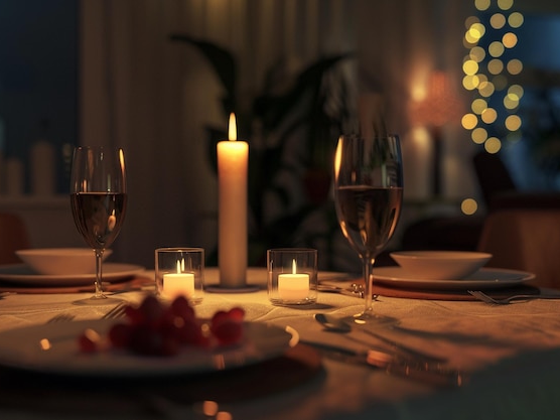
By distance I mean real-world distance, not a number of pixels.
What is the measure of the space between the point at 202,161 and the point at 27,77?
117cm

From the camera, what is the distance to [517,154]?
6.71m

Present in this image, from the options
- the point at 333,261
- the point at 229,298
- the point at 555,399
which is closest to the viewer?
the point at 555,399

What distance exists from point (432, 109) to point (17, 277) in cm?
451

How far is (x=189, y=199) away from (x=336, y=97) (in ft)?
3.91

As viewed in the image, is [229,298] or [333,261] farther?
[333,261]

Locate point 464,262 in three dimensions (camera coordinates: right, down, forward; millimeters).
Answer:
(254, 72, 1073)

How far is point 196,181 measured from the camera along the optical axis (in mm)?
4822

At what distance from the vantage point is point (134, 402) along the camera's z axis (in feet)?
1.55

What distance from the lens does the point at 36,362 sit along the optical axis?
1.66ft

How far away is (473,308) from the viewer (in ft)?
3.04

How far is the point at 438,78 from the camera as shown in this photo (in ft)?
17.6

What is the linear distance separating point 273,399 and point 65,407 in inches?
4.9

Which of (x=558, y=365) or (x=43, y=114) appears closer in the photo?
(x=558, y=365)

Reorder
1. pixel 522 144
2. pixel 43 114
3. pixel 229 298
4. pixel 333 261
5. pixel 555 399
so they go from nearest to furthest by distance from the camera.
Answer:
pixel 555 399
pixel 229 298
pixel 43 114
pixel 333 261
pixel 522 144

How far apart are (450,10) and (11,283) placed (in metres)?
5.14

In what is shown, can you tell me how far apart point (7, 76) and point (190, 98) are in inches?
44.0

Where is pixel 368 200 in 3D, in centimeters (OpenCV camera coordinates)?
(9, -1, 82)

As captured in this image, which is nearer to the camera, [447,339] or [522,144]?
[447,339]

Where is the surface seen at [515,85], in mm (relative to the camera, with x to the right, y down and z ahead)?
(1978, -1051, 6569)

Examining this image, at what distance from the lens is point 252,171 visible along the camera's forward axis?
4.42 m

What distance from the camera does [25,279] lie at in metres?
1.14

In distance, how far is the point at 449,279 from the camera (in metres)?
1.10
